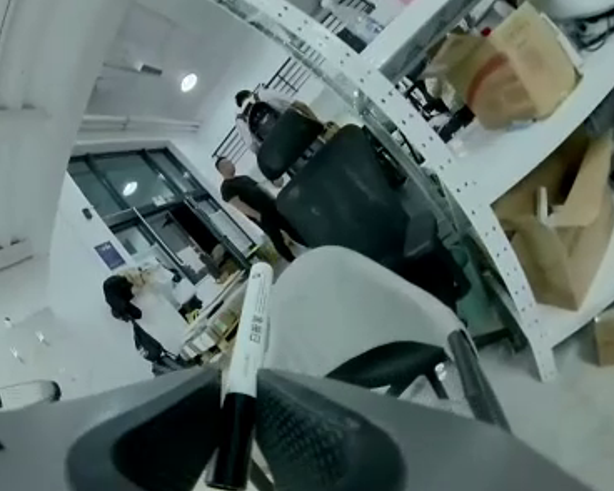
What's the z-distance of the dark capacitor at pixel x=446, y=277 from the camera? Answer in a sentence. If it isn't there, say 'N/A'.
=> N/A
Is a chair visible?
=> yes
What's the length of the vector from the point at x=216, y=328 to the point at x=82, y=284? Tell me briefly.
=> approx 1.9 m
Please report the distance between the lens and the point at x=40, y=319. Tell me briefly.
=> Around 1.4 m.
